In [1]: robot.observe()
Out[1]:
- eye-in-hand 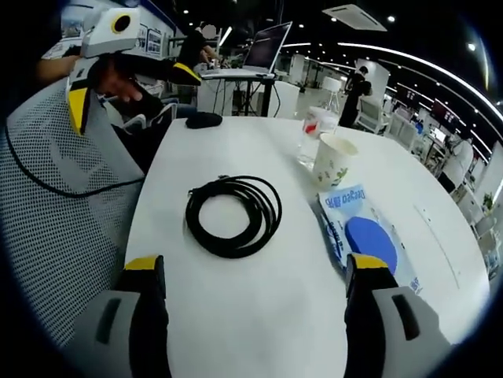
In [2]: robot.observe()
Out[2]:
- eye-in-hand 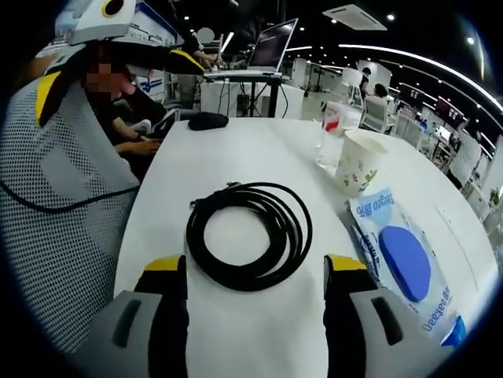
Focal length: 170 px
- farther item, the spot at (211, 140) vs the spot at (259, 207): the spot at (211, 140)
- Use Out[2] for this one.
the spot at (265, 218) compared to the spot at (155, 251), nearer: the spot at (155, 251)
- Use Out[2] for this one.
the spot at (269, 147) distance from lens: 31.4cm
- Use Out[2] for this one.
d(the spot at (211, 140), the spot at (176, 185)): 15.1cm
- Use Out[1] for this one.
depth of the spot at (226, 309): 11.9cm
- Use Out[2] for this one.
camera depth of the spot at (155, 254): 12.5cm
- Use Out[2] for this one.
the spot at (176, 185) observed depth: 20.3cm
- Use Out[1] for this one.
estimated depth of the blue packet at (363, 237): 18.2cm
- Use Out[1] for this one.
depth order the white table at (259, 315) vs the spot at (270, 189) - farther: the spot at (270, 189)
